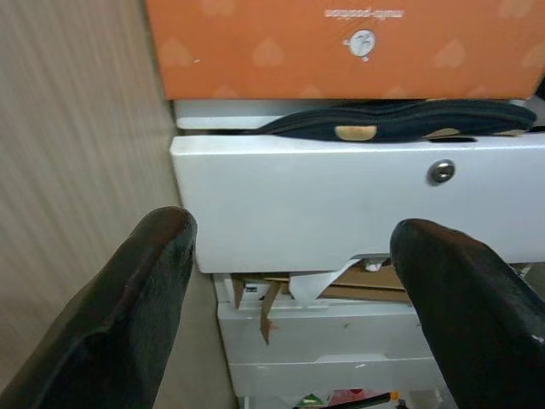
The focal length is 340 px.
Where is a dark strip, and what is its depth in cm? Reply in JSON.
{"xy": [400, 119], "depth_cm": 25.7}
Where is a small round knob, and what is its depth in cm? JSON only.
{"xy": [442, 170], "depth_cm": 28.0}
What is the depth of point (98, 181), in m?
0.167
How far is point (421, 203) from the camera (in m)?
0.304
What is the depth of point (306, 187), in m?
0.291
